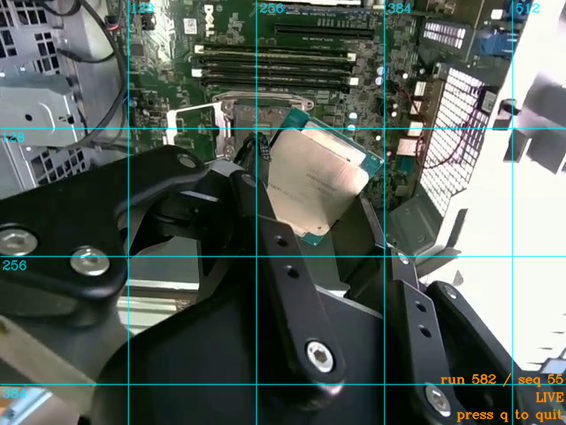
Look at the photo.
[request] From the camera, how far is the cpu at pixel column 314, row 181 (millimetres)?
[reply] 152 millimetres
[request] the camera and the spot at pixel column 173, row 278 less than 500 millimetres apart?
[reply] yes
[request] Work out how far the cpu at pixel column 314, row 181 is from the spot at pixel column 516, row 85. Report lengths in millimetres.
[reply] 141 millimetres
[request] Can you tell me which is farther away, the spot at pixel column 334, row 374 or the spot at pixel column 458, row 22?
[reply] the spot at pixel column 458, row 22
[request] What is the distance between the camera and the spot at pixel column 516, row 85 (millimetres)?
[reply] 198 millimetres
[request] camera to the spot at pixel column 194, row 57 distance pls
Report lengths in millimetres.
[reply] 320 millimetres
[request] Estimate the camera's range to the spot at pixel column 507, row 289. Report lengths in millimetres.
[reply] 505 millimetres
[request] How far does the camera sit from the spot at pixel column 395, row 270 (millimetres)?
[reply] 113 millimetres
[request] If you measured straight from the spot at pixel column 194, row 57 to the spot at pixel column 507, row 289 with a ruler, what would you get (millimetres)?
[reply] 516 millimetres
